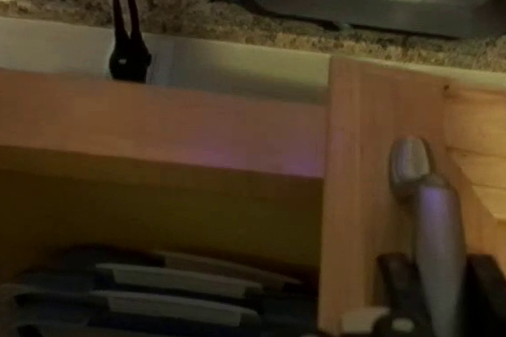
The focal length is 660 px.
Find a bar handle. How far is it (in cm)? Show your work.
Pixel: (438, 220)
Opposite edges: (414, 257), (463, 242)
Size in the image = √((463 - 414)² + (257 - 242)²) = 51 px
Physical size ≈ 1.3 cm
Distance = focal length × physical size / size in the image = 660 × 1.3 / 51 = 16.8 cm
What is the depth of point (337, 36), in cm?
74.9
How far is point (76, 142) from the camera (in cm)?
27.4
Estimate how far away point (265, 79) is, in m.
0.734
